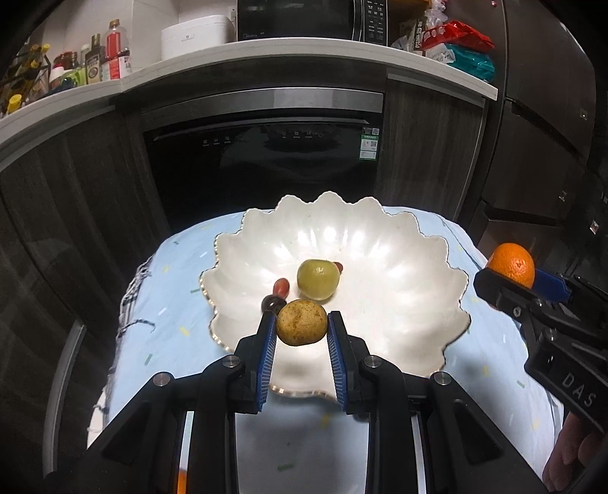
Question: The small red fruit seen at (281, 287) to the surface at (291, 149), how far?
Answer: Around 14.4 inches

Question: Distance of the small red fruit seen at (281, 287) from the lens?
Answer: Around 10.2 inches

Question: Can you tell how far the surface at (179, 83) is from the camera?
Answer: Around 13.8 inches

Question: From the surface at (347, 200), how far is the surface at (131, 254)?
Answer: Around 22.8 inches

Question: Hey, which is nearer the camera, the surface at (145, 345) or the surface at (291, 149)?
Answer: The surface at (145, 345)

Question: Which one's nearer, the surface at (131, 254) or the surface at (350, 328)?
Answer: The surface at (350, 328)

Question: Which of these is closer to the viewer: the surface at (347, 200) or the surface at (420, 315)?
Answer: The surface at (420, 315)

Question: Work out how far the surface at (145, 345) is from the surface at (179, 83).
Answer: Around 20.1 inches

